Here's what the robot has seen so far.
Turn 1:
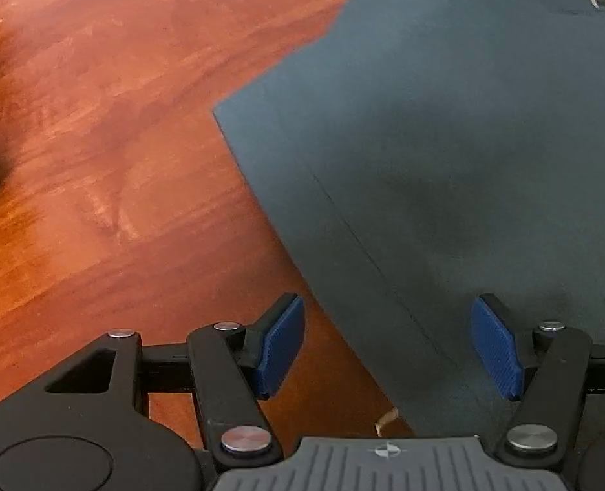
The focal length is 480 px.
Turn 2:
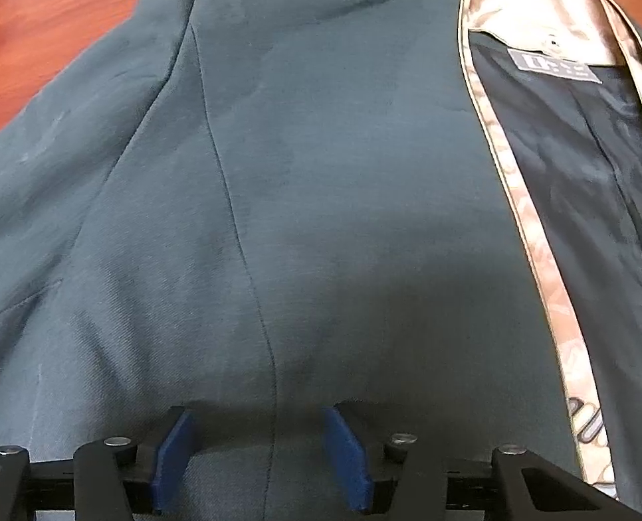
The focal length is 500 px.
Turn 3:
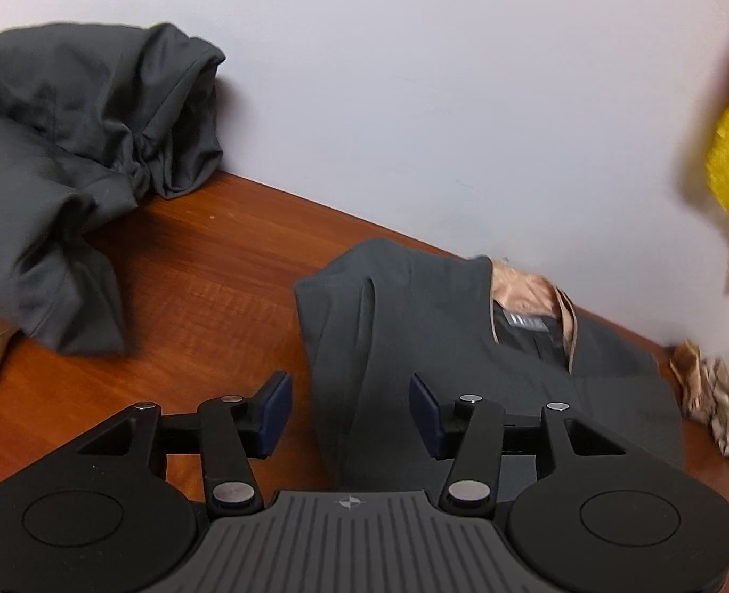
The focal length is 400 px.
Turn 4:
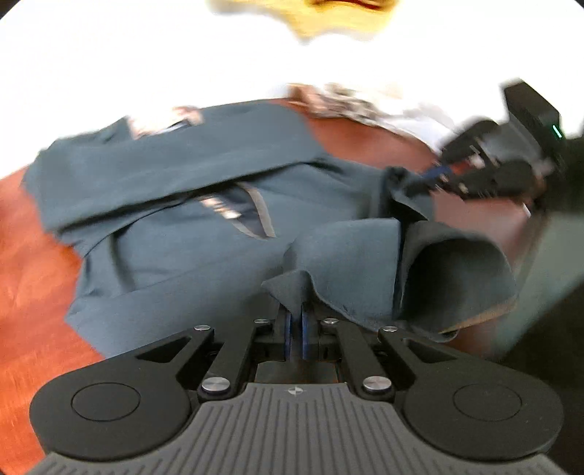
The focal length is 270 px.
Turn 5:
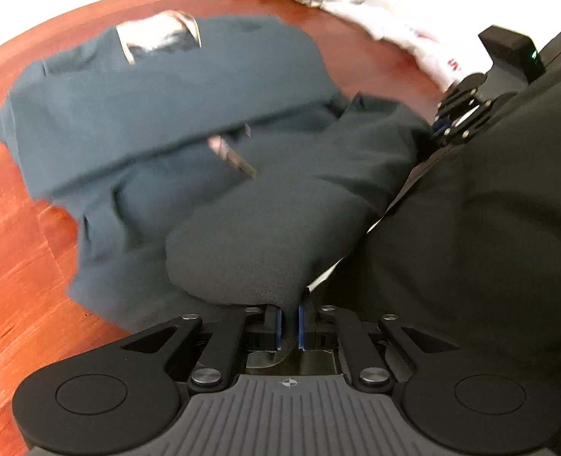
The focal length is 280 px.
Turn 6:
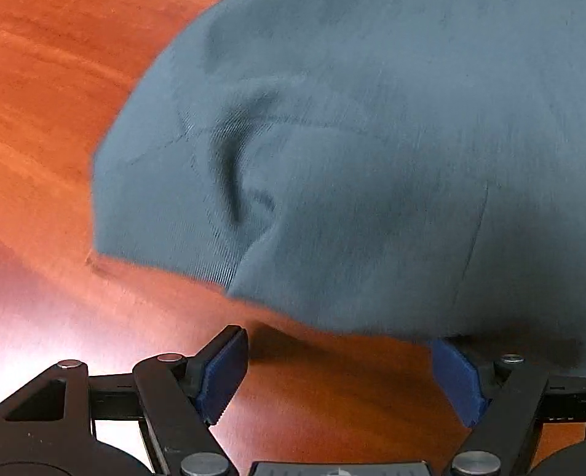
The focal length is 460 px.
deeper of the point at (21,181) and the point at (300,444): The point at (21,181).
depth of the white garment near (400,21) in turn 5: 657 mm.
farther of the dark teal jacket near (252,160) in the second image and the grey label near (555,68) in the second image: The grey label.
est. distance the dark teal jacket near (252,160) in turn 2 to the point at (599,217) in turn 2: 163 mm.
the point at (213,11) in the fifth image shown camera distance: 477 mm.
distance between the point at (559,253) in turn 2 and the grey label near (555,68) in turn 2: 130 mm.
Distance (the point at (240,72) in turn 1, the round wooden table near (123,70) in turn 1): 80 mm.
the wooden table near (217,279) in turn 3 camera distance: 329 mm.
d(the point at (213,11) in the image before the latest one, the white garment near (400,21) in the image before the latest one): 568 mm.
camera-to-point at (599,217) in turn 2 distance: 212 mm.
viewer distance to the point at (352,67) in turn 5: 528 mm.
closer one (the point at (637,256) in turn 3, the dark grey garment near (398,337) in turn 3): The dark grey garment near (398,337) in turn 3.
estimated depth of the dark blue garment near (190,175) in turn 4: 309 mm.
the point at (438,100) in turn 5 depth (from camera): 623 mm.
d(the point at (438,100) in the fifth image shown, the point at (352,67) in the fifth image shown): 282 mm.
